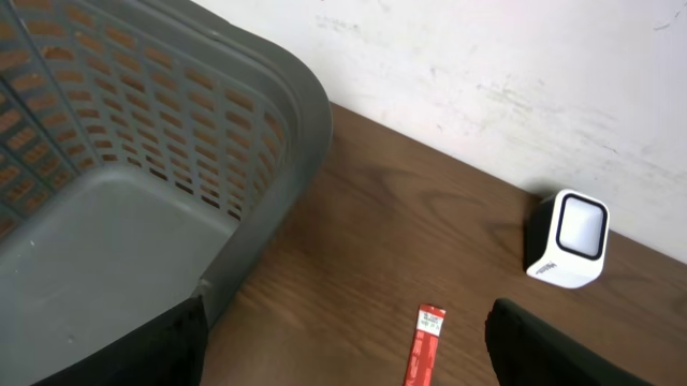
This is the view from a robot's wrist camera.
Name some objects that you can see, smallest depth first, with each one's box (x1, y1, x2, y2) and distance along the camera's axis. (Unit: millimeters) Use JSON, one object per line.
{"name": "gray plastic basket", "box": [0, 0, 332, 385], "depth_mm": 381}
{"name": "red packet", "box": [404, 305, 445, 386], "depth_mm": 423}
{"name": "black and white speaker", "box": [525, 190, 610, 288], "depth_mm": 484}

